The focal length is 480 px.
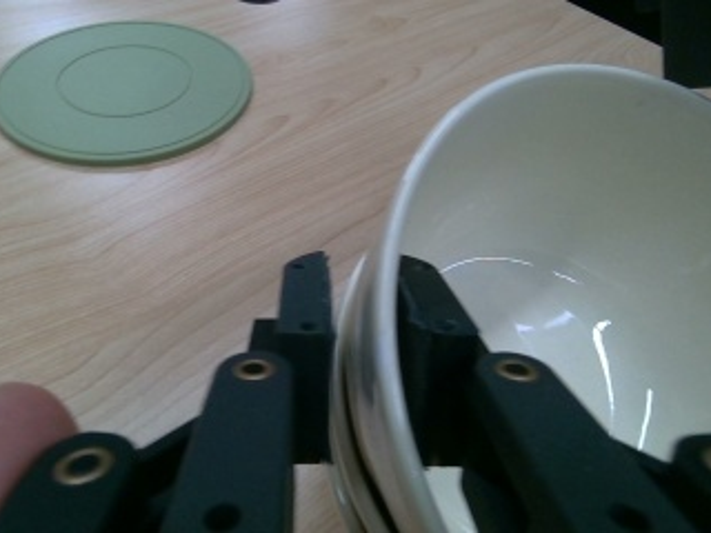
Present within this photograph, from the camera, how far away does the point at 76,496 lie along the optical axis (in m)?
0.051

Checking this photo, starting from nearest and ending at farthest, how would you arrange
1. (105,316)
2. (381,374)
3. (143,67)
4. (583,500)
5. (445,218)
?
(583,500) < (381,374) < (445,218) < (105,316) < (143,67)

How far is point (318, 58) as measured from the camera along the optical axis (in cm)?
35.0

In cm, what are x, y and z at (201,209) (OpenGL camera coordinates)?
(-8.0, 2.9, -24.4)

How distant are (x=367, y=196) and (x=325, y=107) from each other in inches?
3.31

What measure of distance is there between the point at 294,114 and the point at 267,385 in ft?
0.874

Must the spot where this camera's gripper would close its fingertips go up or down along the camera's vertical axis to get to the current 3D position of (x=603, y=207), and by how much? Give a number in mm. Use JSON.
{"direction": "up", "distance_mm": 28}

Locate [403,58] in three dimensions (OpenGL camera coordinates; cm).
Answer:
(3.5, 15.6, -36.5)

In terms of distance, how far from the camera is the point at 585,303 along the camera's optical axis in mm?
182

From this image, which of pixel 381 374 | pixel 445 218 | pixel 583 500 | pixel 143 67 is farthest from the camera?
pixel 143 67

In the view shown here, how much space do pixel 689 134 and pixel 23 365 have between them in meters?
0.241

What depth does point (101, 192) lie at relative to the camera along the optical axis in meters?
0.242

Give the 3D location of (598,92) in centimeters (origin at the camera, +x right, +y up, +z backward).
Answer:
(6.4, 4.6, -13.3)

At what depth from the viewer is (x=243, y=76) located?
0.316 metres

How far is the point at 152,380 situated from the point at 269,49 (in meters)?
0.263

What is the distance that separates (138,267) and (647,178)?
0.667 ft

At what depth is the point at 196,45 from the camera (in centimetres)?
33.3

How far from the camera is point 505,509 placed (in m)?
0.064

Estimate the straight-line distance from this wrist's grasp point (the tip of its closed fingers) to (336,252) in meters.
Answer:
0.127

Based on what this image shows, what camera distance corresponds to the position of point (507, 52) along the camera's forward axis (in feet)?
1.282

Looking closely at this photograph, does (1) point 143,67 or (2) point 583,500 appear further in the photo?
(1) point 143,67

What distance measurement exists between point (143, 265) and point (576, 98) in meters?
0.185

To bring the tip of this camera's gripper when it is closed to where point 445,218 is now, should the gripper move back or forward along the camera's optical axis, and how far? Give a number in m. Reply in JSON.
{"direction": "forward", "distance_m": 0.048}

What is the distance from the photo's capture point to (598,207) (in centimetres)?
17.1

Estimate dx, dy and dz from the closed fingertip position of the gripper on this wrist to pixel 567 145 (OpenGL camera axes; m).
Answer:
(0.065, 0.044, -0.038)

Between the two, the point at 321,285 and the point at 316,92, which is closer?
the point at 321,285
